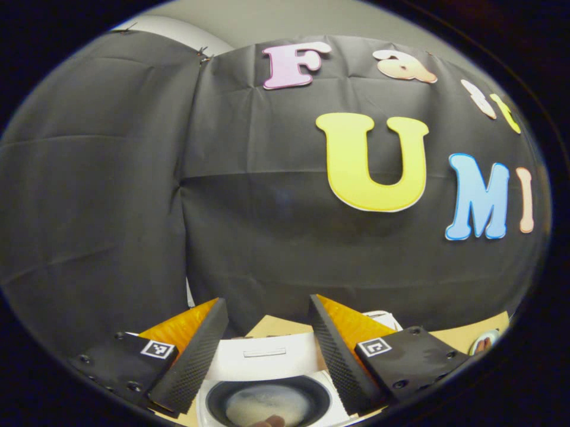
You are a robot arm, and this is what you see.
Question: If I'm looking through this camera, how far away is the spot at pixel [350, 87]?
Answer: 51.7 cm

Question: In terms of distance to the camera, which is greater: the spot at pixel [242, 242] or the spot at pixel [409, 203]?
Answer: The spot at pixel [242, 242]

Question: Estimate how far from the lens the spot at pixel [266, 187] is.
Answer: 62.6 cm

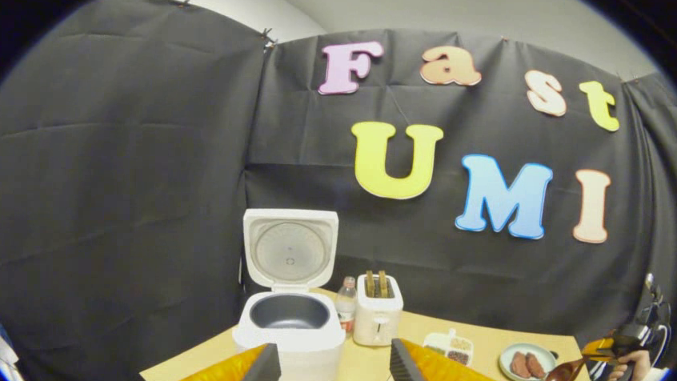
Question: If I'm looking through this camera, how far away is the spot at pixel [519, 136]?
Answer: 82.3 cm

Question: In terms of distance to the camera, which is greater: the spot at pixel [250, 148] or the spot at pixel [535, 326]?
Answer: The spot at pixel [250, 148]

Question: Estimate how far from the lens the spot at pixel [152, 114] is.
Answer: 78.1 cm

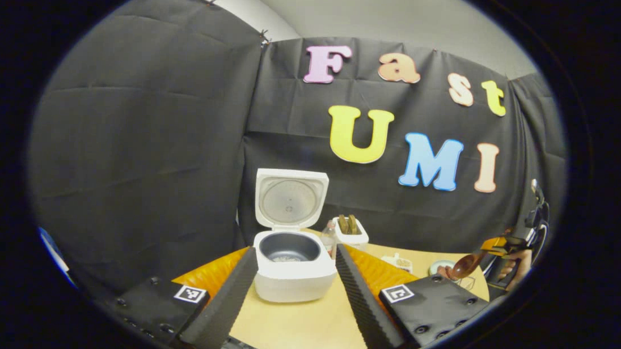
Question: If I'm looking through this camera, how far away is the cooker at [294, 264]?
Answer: 46.3 cm

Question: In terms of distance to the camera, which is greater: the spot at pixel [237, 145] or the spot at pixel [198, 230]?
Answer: The spot at pixel [237, 145]

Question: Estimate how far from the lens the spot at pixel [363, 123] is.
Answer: 97.3 cm

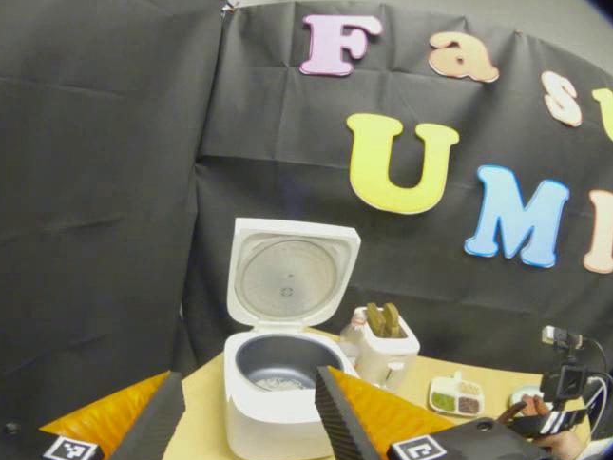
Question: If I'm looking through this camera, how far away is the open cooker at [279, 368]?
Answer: 64.5 cm

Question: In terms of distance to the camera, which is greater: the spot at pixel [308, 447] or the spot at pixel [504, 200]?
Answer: The spot at pixel [504, 200]

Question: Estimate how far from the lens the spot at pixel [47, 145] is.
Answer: 51.9 cm

